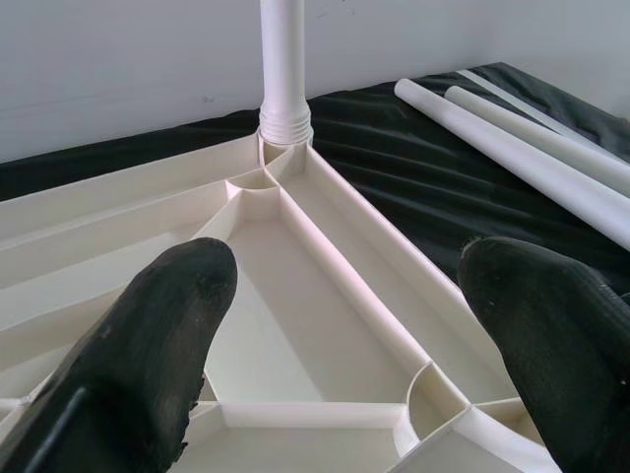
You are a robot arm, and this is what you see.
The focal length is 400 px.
**What's the depth to the surface at (279, 111), in mm?**
I'd say 344 millimetres.

**Depth of the surface at (323, 358) from the viewer, in mm?**
Somewhere near 264 millimetres.

**depth of the surface at (13, 280)
(in mm)**
It's 301 millimetres away.

**What's the camera's distance to the surface at (575, 401), in mm?**
I'd estimate 65 millimetres.

**Estimate the distance from the camera to the surface at (131, 174). (in mm)**
Approximately 353 millimetres.

**How far is the surface at (323, 358) away from the surface at (575, 401), in mm?**
Looks like 210 millimetres.

**I need the depth offset of the surface at (296, 181) relative to the surface at (565, 287), please. (in mm)**
About 326 millimetres.

